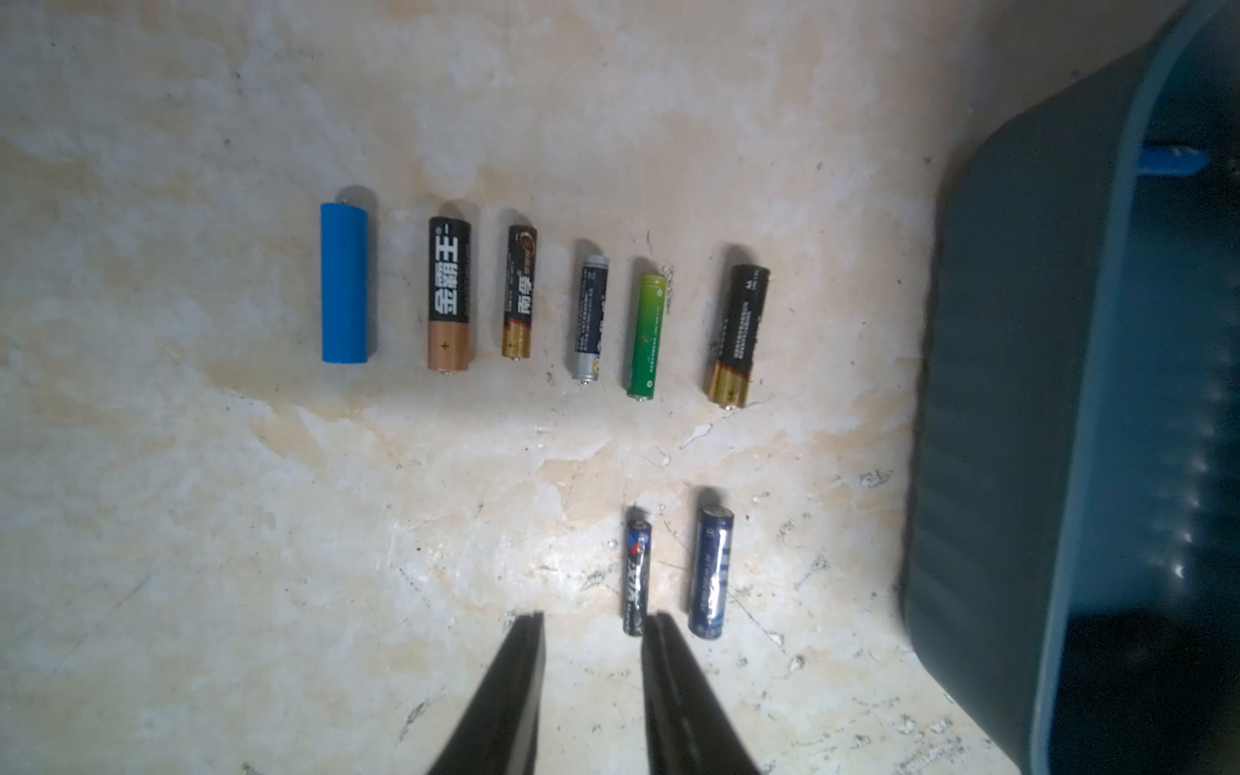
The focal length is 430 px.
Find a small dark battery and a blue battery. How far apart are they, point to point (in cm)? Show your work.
Small dark battery: at (639, 528), depth ≈ 16.7 cm
Blue battery: at (342, 219), depth ≈ 14.0 cm
Difference across the image ≈ 14.1 cm
Depth difference = 16.7 - 14.0 = 2.7 cm
Straight-line distance = √(difference across the image² + depth difference²) = √(14.1² + 2.7²) = 14.4 cm
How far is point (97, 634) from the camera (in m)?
0.160
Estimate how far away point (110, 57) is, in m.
0.139
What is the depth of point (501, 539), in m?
0.170
